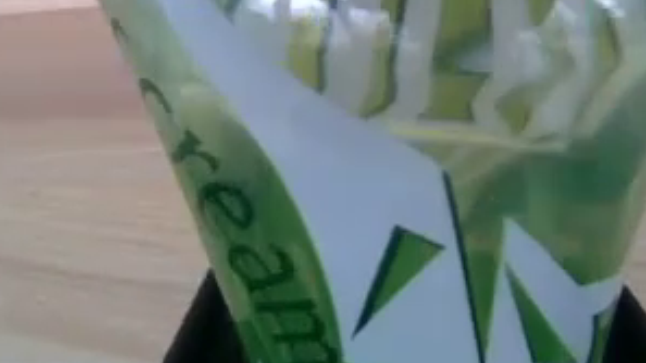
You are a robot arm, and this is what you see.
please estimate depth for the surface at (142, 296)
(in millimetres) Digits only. 261
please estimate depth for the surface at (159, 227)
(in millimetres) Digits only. 292
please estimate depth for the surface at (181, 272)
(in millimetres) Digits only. 267
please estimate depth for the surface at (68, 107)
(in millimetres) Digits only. 395
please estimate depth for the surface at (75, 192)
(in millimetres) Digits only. 327
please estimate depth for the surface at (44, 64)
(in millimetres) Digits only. 448
